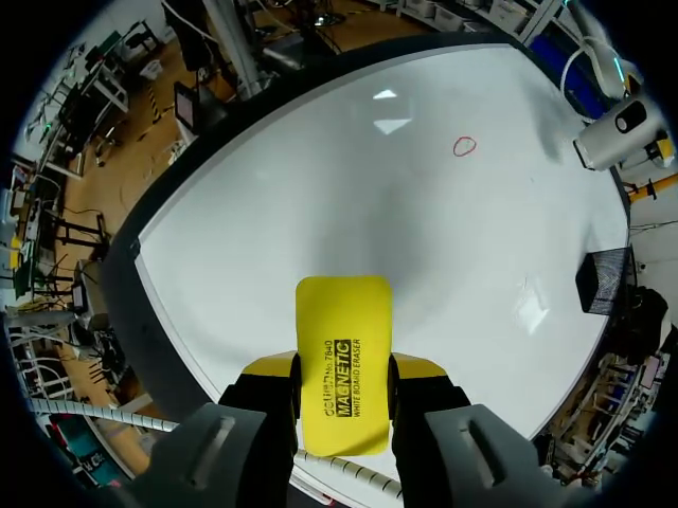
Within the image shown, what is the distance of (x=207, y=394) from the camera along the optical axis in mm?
174

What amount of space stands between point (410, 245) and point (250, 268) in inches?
5.57

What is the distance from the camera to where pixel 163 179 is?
19.7 centimetres

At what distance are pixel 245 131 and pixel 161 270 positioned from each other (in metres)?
0.177

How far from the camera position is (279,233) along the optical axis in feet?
0.616

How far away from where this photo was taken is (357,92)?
201 mm

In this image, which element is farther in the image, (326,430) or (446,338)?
(446,338)

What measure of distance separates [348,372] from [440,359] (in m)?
0.131

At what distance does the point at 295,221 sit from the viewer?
0.189 metres

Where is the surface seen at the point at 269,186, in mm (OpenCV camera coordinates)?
(-69, -67, 191)

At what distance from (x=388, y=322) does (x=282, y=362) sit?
0.050 m

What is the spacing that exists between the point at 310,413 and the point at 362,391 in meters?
0.028

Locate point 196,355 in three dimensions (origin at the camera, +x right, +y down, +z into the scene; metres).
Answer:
(-0.152, 0.099, 0.178)

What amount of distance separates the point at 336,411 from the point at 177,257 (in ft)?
0.685

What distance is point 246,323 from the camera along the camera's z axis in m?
0.181

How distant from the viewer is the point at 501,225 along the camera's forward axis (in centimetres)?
19.0

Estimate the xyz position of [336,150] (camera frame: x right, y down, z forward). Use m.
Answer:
(-0.008, -0.102, 0.194)

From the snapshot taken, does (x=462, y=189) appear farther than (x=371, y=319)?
Yes

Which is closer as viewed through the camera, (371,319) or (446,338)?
(371,319)

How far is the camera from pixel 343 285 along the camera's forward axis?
0.100 m

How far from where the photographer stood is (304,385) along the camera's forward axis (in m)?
0.092
